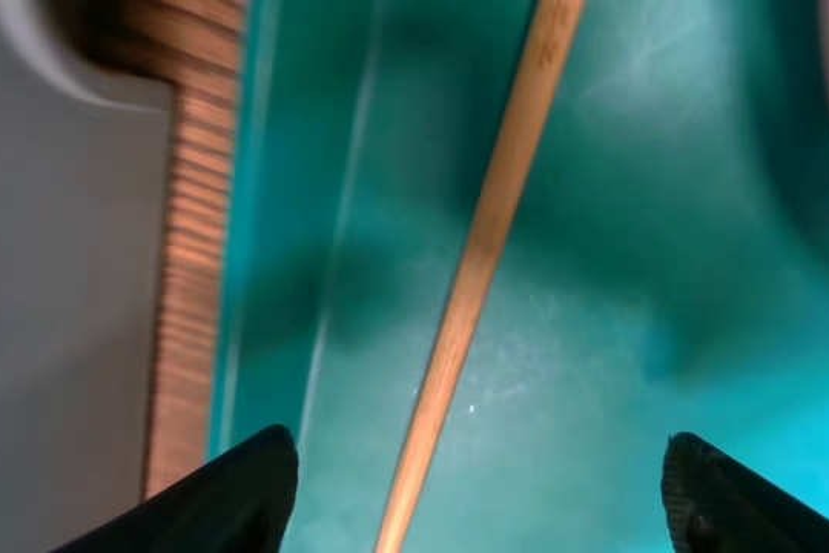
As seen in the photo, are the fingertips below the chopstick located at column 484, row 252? Yes.
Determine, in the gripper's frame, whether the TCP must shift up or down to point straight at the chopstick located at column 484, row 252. Up.
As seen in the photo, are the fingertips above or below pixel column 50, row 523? Above.
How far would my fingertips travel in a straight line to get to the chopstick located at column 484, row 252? Approximately 40 millimeters.
